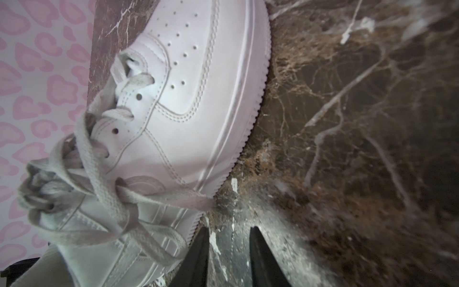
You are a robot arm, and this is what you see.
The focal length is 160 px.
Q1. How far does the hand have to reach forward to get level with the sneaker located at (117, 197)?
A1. 9 millimeters

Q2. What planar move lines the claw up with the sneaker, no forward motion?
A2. Left 64 millimeters and up 20 millimeters

